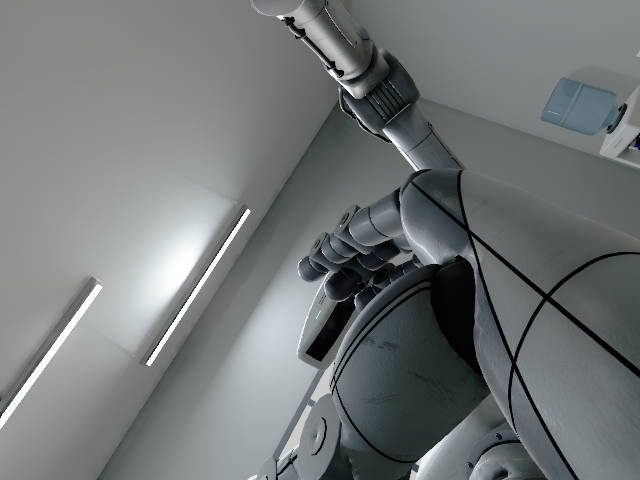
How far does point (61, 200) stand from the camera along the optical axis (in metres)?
1.610

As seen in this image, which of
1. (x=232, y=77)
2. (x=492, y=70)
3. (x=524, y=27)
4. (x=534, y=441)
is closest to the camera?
(x=534, y=441)

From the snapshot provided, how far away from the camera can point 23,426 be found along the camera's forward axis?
6.354 feet

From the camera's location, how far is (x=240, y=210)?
9.341 feet

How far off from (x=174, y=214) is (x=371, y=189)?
153.2 centimetres

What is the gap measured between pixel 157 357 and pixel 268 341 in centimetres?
73.4

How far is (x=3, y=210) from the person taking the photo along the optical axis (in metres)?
1.429

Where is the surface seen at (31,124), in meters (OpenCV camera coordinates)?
(-0.973, -0.390, 1.389)

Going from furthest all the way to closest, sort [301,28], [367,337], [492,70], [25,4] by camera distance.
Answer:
[492,70] > [25,4] > [301,28] > [367,337]

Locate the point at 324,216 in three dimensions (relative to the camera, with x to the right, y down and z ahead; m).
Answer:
(0.034, -0.180, 3.154)

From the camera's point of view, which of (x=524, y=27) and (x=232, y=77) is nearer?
(x=232, y=77)

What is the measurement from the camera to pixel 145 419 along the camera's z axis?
279.4 cm

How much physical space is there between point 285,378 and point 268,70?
6.445 feet

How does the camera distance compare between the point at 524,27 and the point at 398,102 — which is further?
the point at 524,27

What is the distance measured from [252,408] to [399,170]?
79.76 inches

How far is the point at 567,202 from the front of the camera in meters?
2.921

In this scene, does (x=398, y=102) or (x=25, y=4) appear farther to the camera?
(x=25, y=4)

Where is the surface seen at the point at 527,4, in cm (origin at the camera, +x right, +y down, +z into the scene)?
(116.9, -132.7, 232.0)

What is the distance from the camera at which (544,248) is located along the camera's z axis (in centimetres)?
7.1

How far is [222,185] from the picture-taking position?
2543mm

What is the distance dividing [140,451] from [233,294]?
1180 mm

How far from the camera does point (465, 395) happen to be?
0.273 feet

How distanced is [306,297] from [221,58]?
1.635 m
